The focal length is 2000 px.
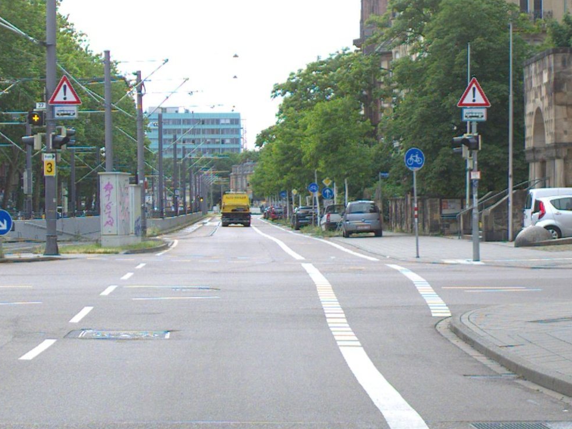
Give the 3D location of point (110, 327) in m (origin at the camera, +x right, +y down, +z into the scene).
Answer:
(-2.06, 1.31, 23.45)

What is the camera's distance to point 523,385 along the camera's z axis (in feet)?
56.7

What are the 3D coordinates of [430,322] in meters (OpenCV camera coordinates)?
(1.81, 1.34, 25.04)

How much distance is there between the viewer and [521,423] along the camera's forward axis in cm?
1347

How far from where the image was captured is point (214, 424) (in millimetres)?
13419

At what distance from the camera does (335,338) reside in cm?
2253

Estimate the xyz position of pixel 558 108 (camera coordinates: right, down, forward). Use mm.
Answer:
(10348, -4016, 76311)

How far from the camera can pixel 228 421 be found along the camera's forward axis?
13508 millimetres

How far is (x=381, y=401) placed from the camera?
15171mm

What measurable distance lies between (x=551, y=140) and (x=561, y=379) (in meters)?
60.9

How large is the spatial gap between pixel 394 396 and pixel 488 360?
4616 millimetres

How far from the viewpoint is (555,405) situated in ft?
49.3

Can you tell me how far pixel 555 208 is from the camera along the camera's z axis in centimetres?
6430

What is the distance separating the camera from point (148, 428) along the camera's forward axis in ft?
43.1
